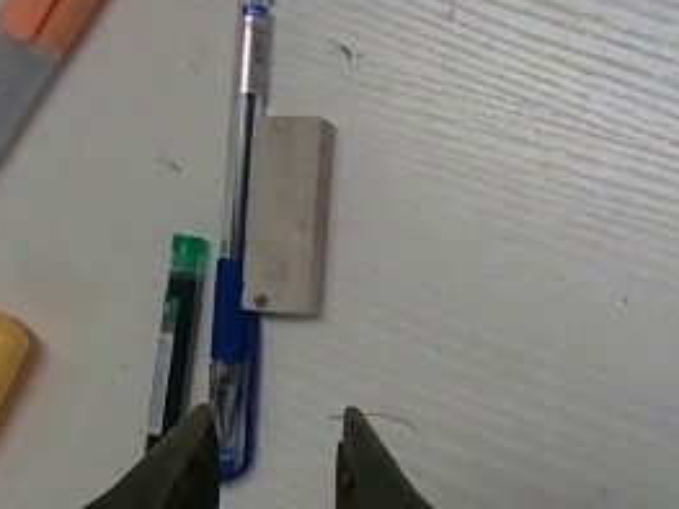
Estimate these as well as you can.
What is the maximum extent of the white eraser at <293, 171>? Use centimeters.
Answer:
My estimate is 5.5 centimeters.
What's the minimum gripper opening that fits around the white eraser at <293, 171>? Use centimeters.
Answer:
About 2.3 centimeters, judging by the image.
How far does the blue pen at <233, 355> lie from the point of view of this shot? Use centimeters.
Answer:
I'd estimate 28.9 centimeters.
